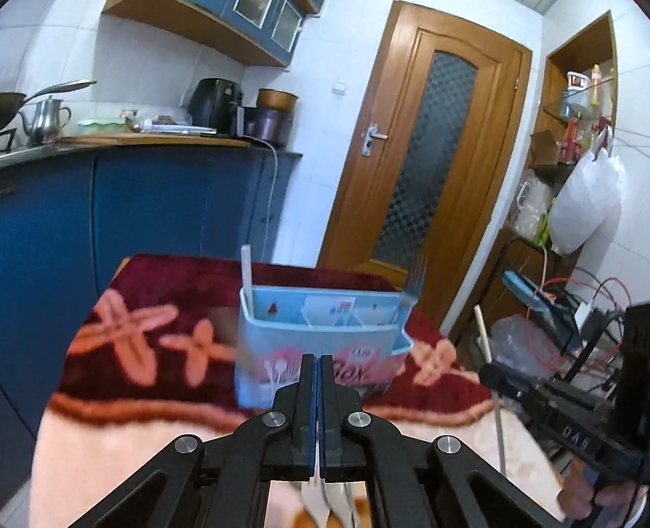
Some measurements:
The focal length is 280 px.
### How much distance separates the camera from the spot at x=442, y=483?
4.7 centimeters.

### The spot at x=102, y=193 closer than the spot at x=158, y=249? Answer yes or no.
Yes.

### Which object, the spot at x=121, y=157 or the spot at x=291, y=238, has more distance to the camera?
The spot at x=291, y=238.

### In this photo, does the spot at x=322, y=270 lie less than 30 centimeters from the point the shot was taken from? Answer yes or no.
No.

### i need the depth for the spot at x=317, y=246
173.7 centimeters.

### Tell me how far it is between the spot at x=102, y=193 and the spot at x=317, y=246.
132.4 centimeters.

